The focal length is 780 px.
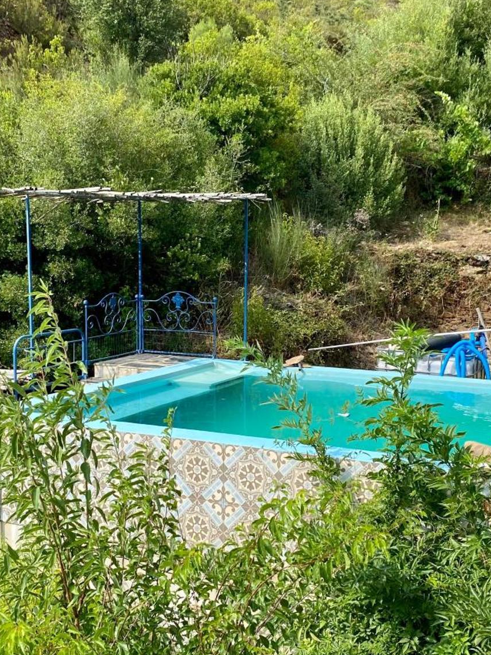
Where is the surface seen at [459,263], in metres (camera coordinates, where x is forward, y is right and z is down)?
(12.52, 3.42, -1.02)

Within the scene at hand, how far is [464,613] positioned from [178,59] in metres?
11.3

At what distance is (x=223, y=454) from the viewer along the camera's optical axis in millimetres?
4796

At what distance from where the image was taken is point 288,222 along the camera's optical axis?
11381mm

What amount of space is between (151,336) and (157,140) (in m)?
2.46

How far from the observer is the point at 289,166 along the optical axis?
40.7ft

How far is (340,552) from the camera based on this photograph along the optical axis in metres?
2.24

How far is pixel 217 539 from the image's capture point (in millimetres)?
4855

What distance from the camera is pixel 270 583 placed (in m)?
2.36

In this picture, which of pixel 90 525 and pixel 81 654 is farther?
pixel 90 525

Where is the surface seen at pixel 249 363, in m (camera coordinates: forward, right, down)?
(3.51, 0.02, 0.16)

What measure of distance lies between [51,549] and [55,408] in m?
0.39

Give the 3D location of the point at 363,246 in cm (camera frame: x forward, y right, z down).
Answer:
(1228, 186, -127)

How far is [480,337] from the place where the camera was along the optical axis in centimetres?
1047

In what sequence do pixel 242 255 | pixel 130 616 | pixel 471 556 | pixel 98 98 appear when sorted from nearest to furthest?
pixel 130 616
pixel 471 556
pixel 98 98
pixel 242 255

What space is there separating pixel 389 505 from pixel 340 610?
47 centimetres

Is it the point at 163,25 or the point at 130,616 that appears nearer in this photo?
the point at 130,616

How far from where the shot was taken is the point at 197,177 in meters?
10.6

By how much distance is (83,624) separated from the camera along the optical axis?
2029 mm

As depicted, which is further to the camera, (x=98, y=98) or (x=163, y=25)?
(x=163, y=25)

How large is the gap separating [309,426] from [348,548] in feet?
3.90

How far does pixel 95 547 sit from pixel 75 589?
0.51ft

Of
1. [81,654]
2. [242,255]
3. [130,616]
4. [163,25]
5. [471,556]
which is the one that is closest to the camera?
[81,654]
